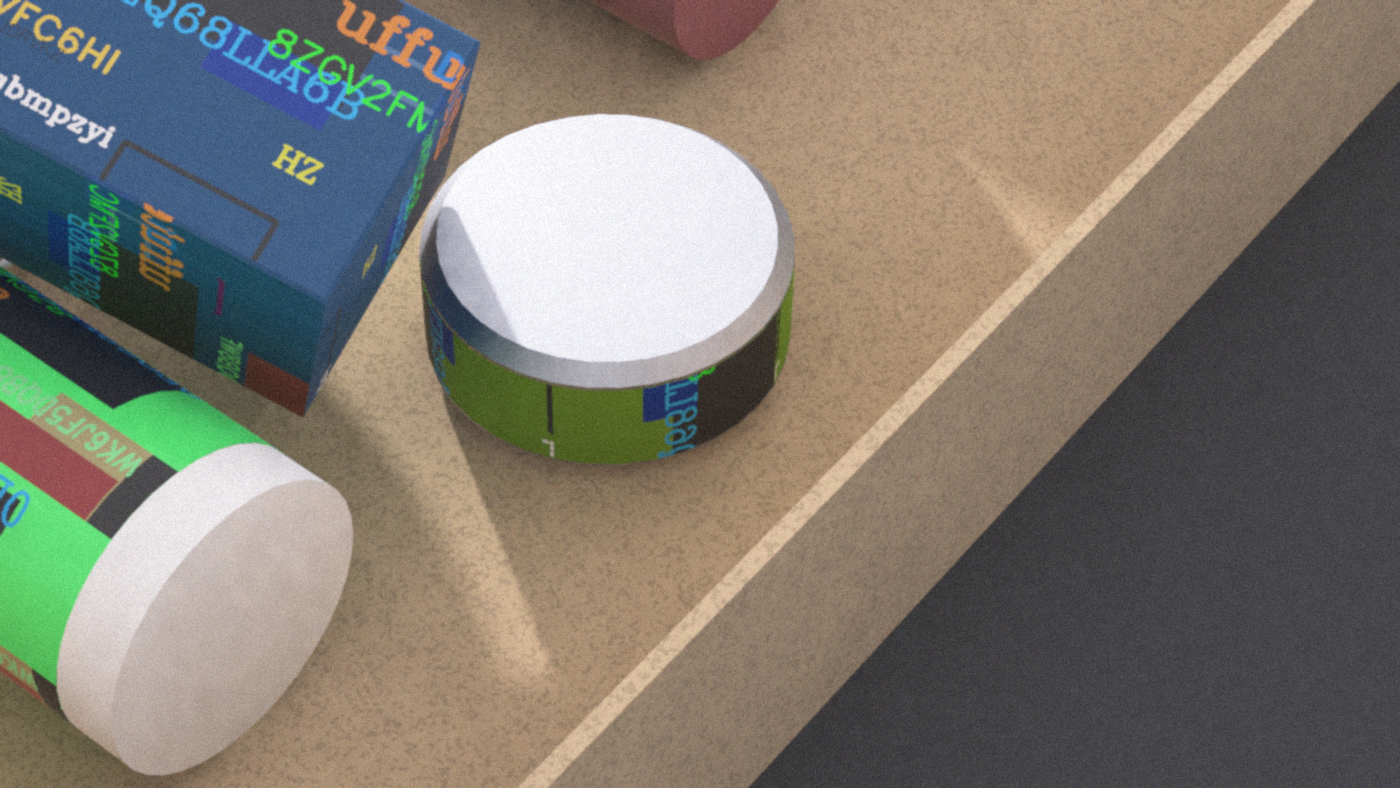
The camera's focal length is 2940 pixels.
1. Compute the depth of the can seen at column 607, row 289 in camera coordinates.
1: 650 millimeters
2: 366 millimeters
1
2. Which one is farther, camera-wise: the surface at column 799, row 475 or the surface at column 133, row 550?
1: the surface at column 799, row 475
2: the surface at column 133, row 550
1
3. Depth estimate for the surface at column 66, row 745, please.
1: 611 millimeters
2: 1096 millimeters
1
